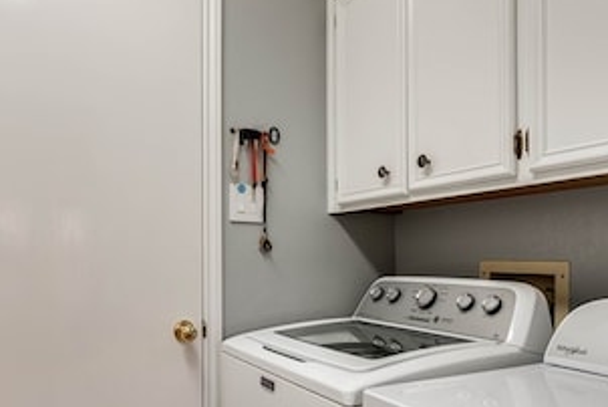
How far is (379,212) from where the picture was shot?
6.87ft

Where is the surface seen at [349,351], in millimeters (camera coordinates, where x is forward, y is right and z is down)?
(1324, 122, 417)

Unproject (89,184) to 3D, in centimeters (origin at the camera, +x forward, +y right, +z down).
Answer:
(149, -66, -5)

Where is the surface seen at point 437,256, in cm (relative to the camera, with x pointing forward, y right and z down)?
(190, 51, 22)

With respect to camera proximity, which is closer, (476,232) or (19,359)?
(19,359)

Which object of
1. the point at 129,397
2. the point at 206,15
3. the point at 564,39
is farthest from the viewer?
the point at 206,15

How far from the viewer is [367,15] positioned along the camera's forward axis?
71.6 inches

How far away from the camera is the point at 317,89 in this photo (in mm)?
1983

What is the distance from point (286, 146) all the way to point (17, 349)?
1.12 m

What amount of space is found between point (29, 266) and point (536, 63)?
4.76 feet

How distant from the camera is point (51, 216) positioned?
56.1 inches

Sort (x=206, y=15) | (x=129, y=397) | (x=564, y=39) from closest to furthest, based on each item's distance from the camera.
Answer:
(x=564, y=39) < (x=129, y=397) < (x=206, y=15)

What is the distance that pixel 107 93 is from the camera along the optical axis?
1550 mm

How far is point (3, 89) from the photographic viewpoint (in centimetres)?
140

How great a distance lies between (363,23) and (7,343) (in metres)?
1.55

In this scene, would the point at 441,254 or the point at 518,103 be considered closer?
the point at 518,103

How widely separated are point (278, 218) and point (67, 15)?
93 centimetres

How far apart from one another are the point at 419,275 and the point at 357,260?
0.84 ft

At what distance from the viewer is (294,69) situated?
6.37 ft

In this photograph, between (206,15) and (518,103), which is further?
(206,15)

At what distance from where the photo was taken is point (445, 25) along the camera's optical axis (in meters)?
1.49

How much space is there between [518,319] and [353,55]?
1094 millimetres

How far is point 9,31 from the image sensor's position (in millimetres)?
1427
